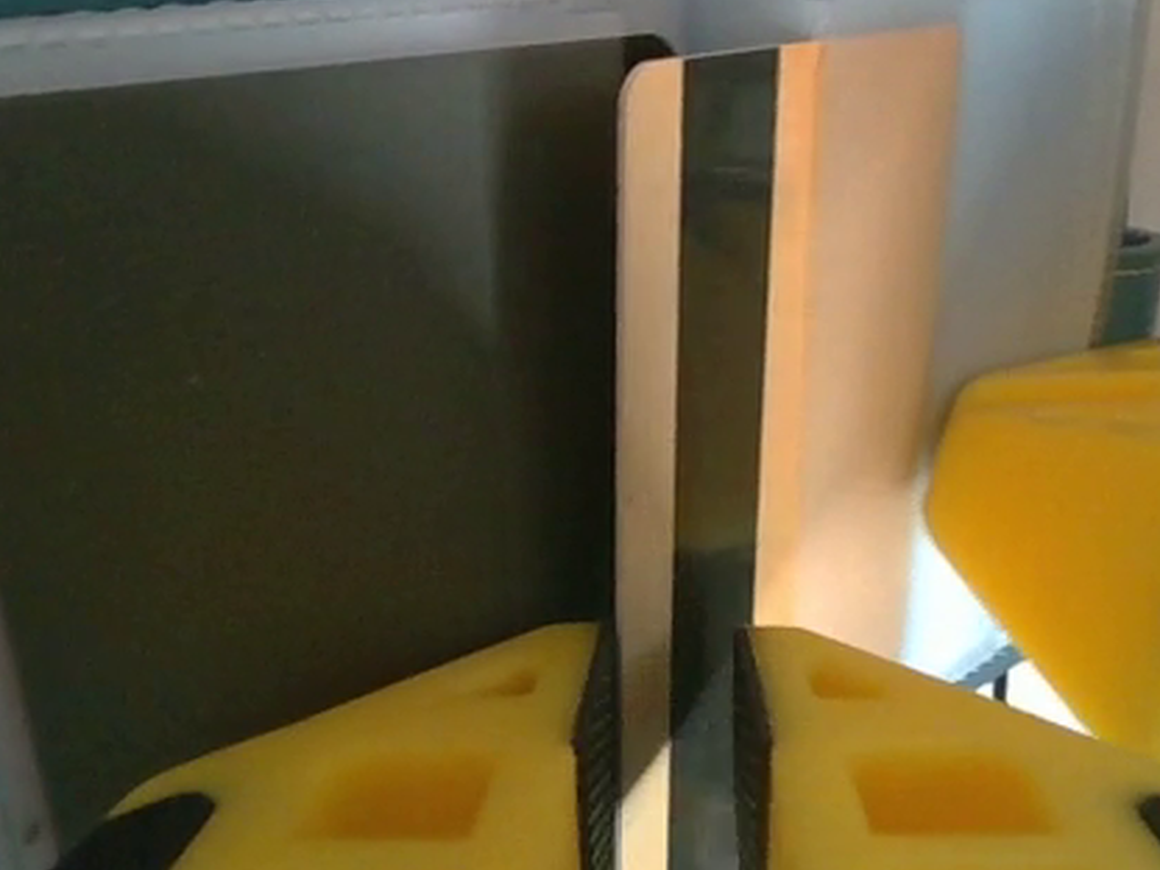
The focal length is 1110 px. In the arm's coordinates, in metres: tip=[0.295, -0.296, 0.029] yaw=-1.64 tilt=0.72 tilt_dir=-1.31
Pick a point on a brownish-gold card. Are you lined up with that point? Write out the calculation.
Brownish-gold card: at (849, 294)
Where the gripper would land if lowered straight down: (664, 666)
Error right in the picture ≈ 0.023 m
Error up in the picture ≈ 0.029 m
Picture right, in the arm's axes = (cos(yaw), sin(yaw)) = (cos(-1.64), sin(-1.64)) = (-0.069, -0.998)
Picture up, in the arm's axes = (-sin(yaw), cos(yaw)) = (0.998, -0.069)
Move = error right · picture right + error up · picture up = 0.023 · (-0.069, -0.998) + 0.029 · (0.998, -0.069) = (0.027, -0.025) m
Goal = tip + move = (0.295, -0.296) + (0.027, -0.025) = (0.322, -0.321) m
Distance to move = √(0.027² + (-0.025)²) = 0.037 m
Lined up (within 0.02 m)? 0.037 ≥ 0.02, so no
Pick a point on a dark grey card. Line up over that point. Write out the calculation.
Dark grey card: at (249, 408)
Where the gripper would land if lowered straight down: (664, 666)
Error right in the picture ≈ -0.032 m
Error up in the picture ≈ 0.030 m
Picture right, in the arm's axes = (cos(yaw), sin(yaw)) = (cos(-1.64), sin(-1.64)) = (-0.069, -0.998)
Picture up, in the arm's axes = (-sin(yaw), cos(yaw)) = (0.998, -0.069)
Move = error right · picture right + error up · picture up = -0.032 · (-0.069, -0.998) + 0.030 · (0.998, -0.069) = (0.032, 0.030) m
Goal = tip + move = (0.295, -0.296) + (0.032, 0.030) = (0.327, -0.266) m
Distance to move = √(0.032² + 0.030²) = 0.044 m
Lined up already (within 0.02 m)? 0.044 ≥ 0.02, so no
